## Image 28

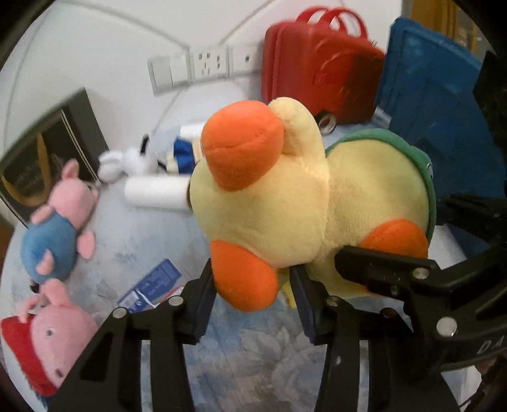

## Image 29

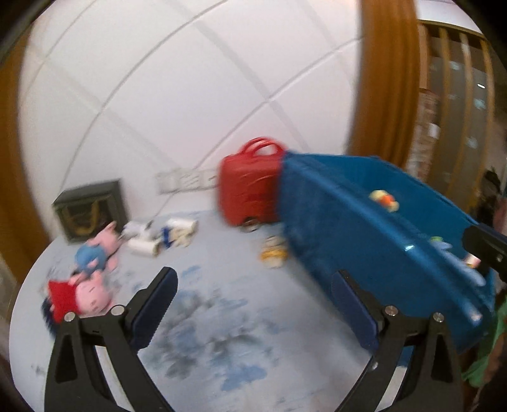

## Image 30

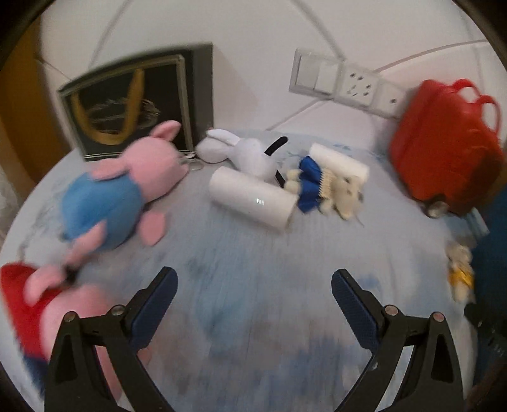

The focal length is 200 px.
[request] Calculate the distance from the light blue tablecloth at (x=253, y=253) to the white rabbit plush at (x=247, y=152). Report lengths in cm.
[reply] 12.0
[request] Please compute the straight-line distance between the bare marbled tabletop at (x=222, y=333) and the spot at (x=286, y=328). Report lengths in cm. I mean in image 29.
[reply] 14.0
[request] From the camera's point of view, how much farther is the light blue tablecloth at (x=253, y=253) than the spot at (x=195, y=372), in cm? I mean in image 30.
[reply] 7.7
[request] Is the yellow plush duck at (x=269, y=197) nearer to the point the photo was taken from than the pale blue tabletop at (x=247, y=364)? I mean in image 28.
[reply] yes
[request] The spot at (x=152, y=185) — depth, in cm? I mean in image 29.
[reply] 62.6
